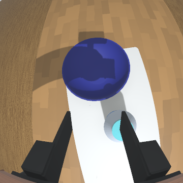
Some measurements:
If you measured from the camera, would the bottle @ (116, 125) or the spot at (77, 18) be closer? the bottle @ (116, 125)
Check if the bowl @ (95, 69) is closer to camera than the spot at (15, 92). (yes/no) yes
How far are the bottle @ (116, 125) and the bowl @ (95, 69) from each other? ~182 mm
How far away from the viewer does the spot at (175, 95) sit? ~250 mm
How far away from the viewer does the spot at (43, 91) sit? ~313 mm
